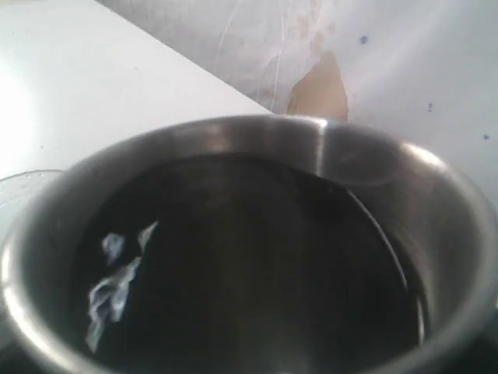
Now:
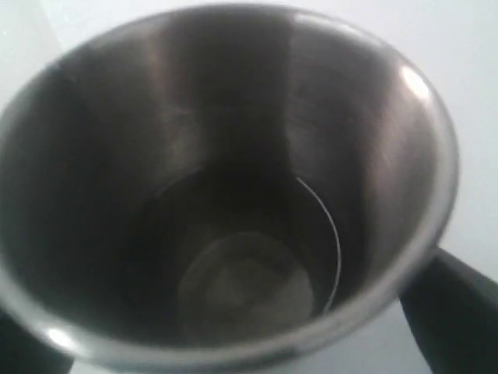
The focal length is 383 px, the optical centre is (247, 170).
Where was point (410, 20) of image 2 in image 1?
out of view
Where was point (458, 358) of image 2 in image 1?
on the gripper
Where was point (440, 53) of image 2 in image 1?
out of view
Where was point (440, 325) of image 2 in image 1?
on the gripper
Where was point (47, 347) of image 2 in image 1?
on the gripper
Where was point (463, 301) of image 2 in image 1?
on the gripper
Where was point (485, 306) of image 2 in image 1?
on the gripper
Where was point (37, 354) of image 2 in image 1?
on the gripper
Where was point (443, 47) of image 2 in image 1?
out of view
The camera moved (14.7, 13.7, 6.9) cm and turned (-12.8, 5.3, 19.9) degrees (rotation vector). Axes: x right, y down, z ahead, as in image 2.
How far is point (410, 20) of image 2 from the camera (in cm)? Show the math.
Match in image 1: out of view, so can't triangulate
Depth: about 29.0 cm
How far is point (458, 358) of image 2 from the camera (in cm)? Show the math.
Match in image 1: it moves with the camera, so can't triangulate
Depth: about 7.5 cm
